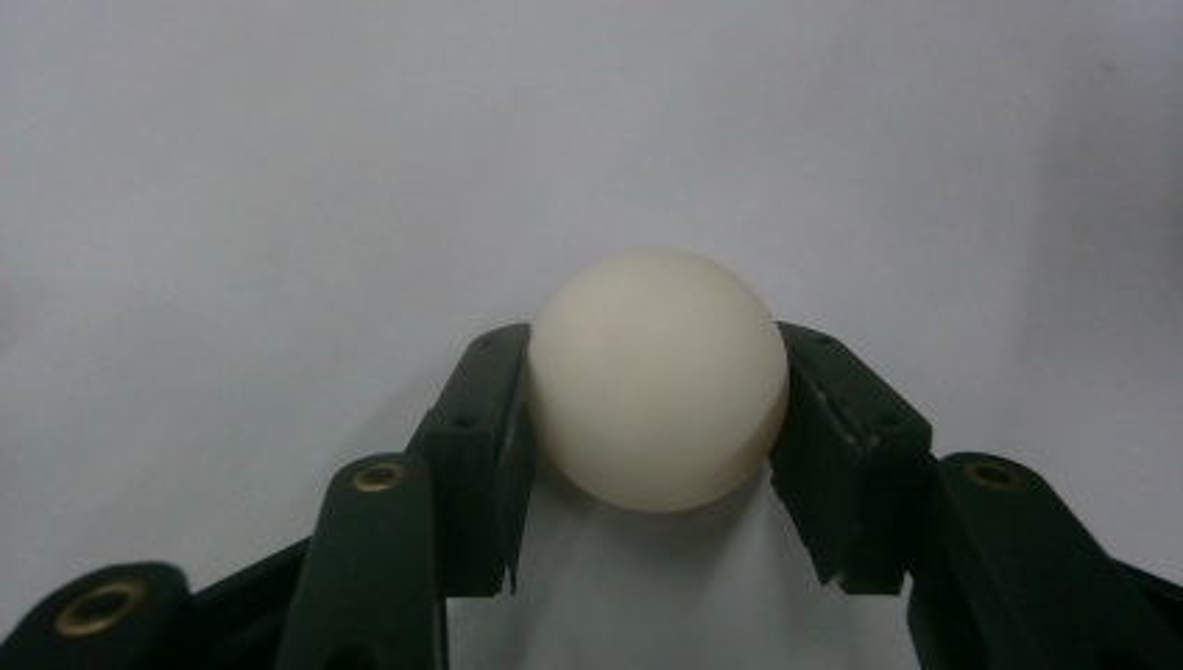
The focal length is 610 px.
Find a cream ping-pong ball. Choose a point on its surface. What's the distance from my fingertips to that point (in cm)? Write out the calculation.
Where the fingertips would meet: pixel (643, 375), depth ~ 11.4 cm
Cream ping-pong ball: pixel (659, 358), depth ~ 6.8 cm
Forward = object depth - fingertip depth = 6.8 - 11.4 = -4.6 cm
Right of the fingertips ~ -0.2 cm
Down from the fingertips ~ -0.5 cm
Straight-line distance = sqrt(forward**2 + right**2 + down**2) = sqrt((-4.6)**2 + (-0.2)**2 + (-0.5)**2) = 4.6 cm
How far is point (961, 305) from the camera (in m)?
0.137
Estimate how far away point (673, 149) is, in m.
0.155
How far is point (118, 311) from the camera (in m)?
0.116
